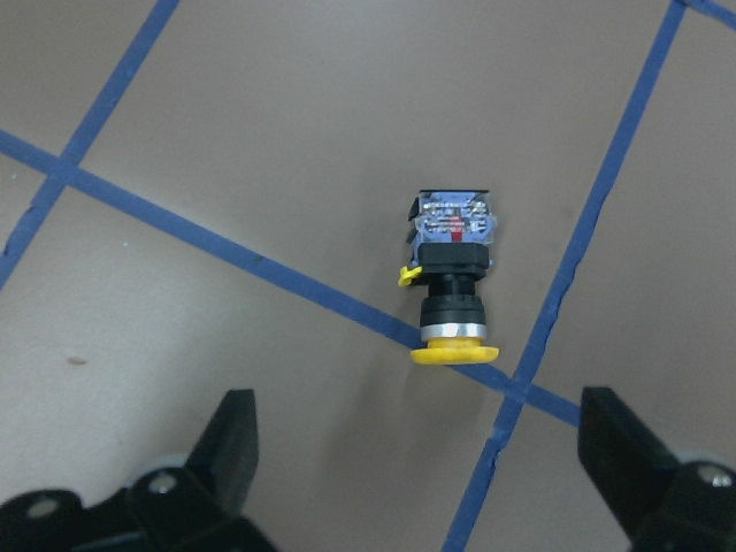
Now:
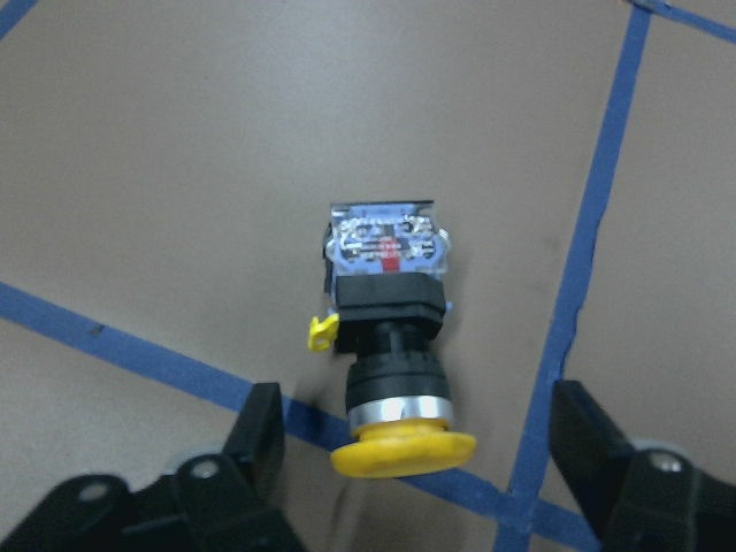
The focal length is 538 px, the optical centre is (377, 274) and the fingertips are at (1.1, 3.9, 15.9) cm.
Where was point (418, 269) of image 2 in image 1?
[474, 240]
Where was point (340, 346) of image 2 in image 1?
[417, 282]
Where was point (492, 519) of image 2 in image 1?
[501, 393]
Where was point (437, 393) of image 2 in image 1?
[478, 321]
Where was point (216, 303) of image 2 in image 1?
[334, 243]
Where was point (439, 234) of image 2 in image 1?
[490, 216]
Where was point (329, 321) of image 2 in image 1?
[414, 271]
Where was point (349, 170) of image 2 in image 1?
[426, 145]
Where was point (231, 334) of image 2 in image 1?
[344, 265]
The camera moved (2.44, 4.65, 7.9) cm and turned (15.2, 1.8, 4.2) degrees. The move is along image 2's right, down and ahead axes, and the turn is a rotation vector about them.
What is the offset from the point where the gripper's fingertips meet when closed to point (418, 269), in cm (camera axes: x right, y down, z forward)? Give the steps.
In image 1: (474, 240)
Lens distortion: small
Without the rotation = (474, 240) rotated by (-15.2, -1.8, -4.2) degrees = (461, 377)
Parallax in y = 377 − 269 = 108 px
Pixels from centre = 377 − 274 = 103 px
Depth = (focal length × move down − pixels from centre × move ahead) / parallax = (538 × 4.65 − 103 × 7.9) / 108 = (2501.7 − 813.7) / 108 = 1688 / 108 = 15.6 cm
Right of the camera = (x − centre x) × depth / focal length = (418 − 377) × 15.6 / 538 = 1.2 cm
Down from the camera = (y − centre y) × depth / focal length = (269 − 274) × 15.6 / 538 = -0.1 cm
Offset = (right, down, depth) − fingertips = (1.2, -0.1, 15.6) − (1.1, 3.9, 15.9) = (0.1, -4.0, -0.3) cm
Is that point where the fingertips would close? no
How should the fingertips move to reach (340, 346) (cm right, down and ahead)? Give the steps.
In image 1: (417, 282)
Lens distortion: small
Without the rotation = (417, 282) rotated by (-15.2, -1.8, -4.2) degrees = (407, 426)
Parallax in y = 426 − 346 = 80 px
Pixels from centre = 426 − 274 = 152 px
Depth = (focal length × move down − pixels from centre × move ahead) / parallax = (538 × 4.65 − 152 × 7.9) / 80 = (2501.7 − 1200.8) / 80 = 1300.9 / 80 = 16.3 cm
Right of the camera = (x − centre x) × depth / focal length = (340 − 377) × 16.3 / 538 = -1.1 cm
Down from the camera = (y − centre y) × depth / focal length = (346 − 274) × 16.3 / 538 = 2.2 cm
Offset = (right, down, depth) − fingertips = (-1.1, 2.2, 16.3) − (1.1, 3.9, 15.9) = (-2.2, -1.7, 0.4) cm
Is that point where the fingertips would close? maybe
